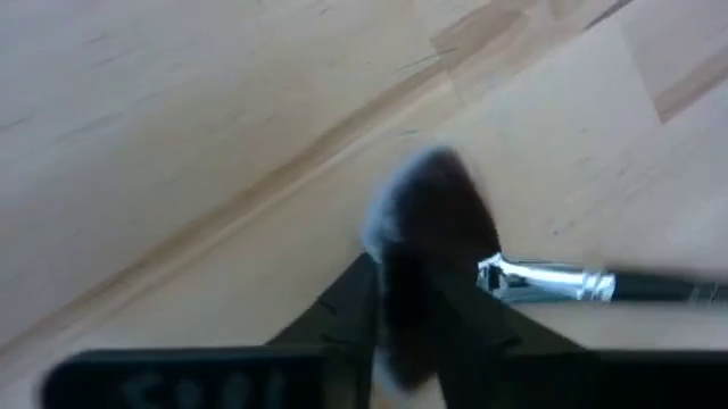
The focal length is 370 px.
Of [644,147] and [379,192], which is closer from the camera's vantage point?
[379,192]

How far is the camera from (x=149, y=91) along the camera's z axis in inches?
3.44

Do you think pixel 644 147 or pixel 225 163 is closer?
pixel 225 163

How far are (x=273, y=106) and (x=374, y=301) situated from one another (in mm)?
56

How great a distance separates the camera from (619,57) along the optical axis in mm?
117

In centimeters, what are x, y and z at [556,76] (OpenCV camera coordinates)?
(5.8, -4.0, 11.2)

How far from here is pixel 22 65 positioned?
0.081 metres

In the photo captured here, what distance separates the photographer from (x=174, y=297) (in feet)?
0.307

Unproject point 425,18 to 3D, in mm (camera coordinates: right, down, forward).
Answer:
(16, -52, 101)

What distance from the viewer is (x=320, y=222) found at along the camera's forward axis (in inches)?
3.93

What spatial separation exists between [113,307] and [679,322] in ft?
0.605

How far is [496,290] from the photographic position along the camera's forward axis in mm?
110

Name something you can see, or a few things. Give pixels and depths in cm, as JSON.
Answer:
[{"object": "makeup brush", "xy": [427, 228], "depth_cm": 10.4}]

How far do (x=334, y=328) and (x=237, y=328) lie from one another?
0.046 metres

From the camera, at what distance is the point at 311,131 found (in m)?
0.097

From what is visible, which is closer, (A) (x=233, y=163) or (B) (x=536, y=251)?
(A) (x=233, y=163)

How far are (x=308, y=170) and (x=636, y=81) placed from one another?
0.111 meters

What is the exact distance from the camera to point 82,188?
0.086 m
